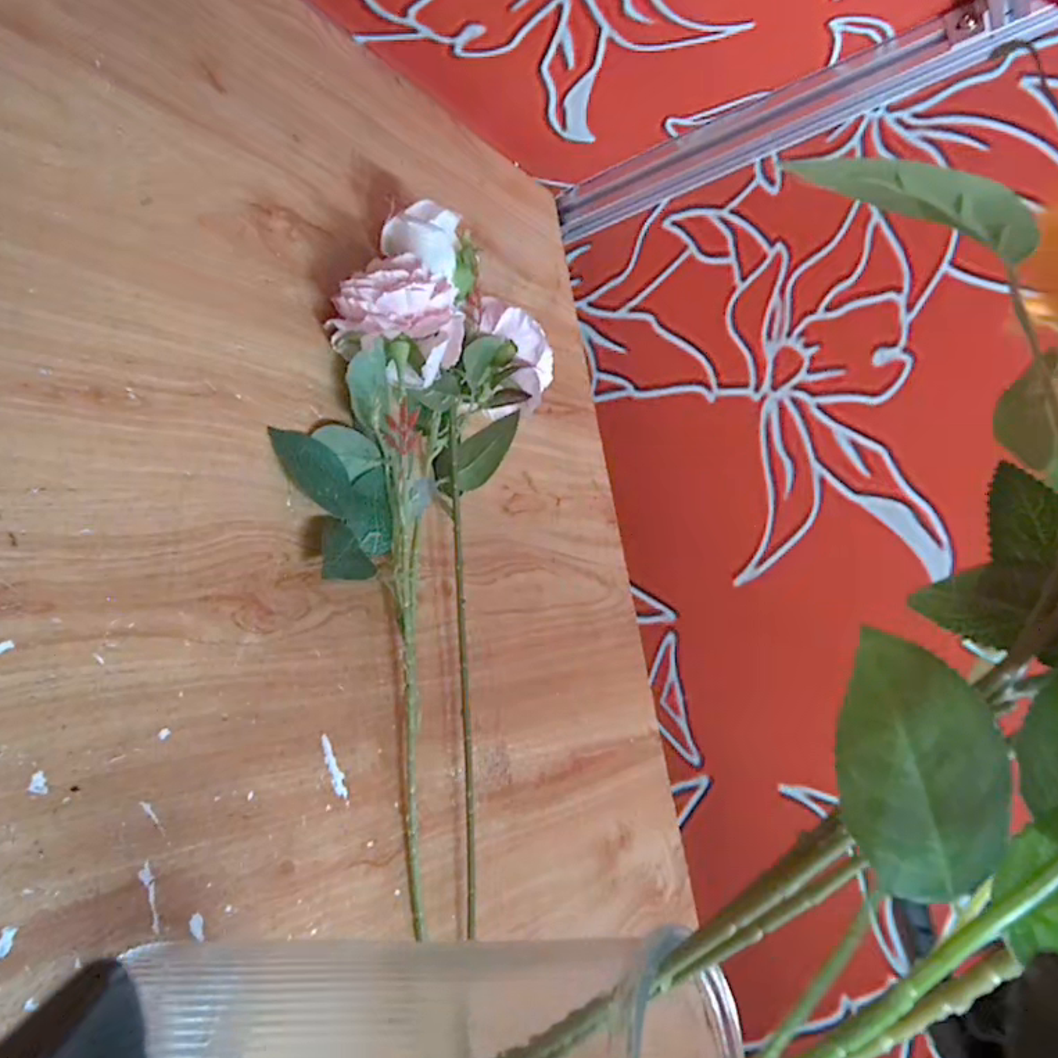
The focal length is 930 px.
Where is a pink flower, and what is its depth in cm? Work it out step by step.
Location: (397, 302)
Endpoints: (342, 284), (461, 347)
Size in pixels = sqrt((461 - 342)**2 + (347 - 284)**2) = 135 px
Physical size ~ 7.0 cm
Depth = focal length * physical size / size in pixels = 930 * 7.0 / 135 = 48.2 cm
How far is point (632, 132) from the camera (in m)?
0.819
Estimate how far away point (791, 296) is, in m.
0.813
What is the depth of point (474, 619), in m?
0.555
